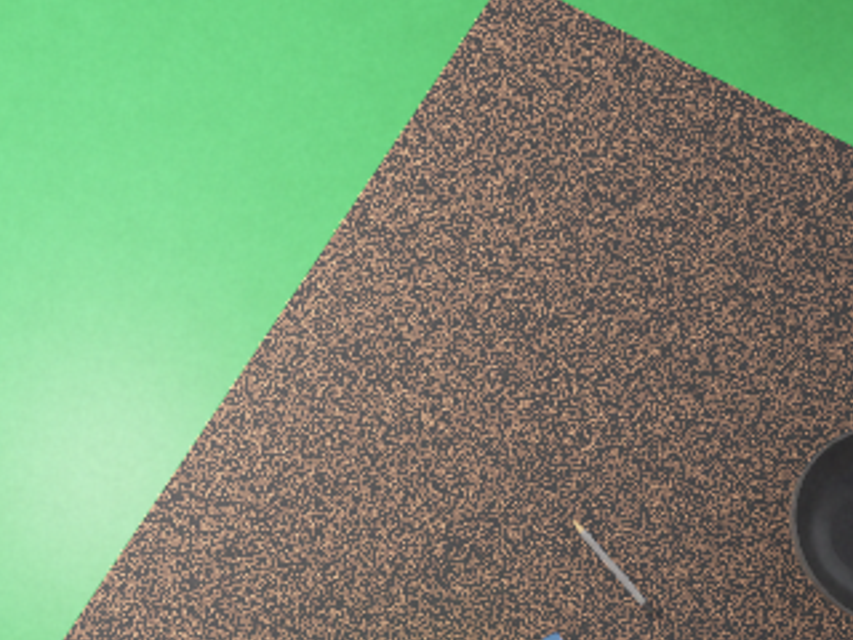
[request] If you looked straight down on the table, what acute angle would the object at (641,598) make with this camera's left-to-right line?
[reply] 51°
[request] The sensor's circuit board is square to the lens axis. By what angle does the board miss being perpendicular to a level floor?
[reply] 69°
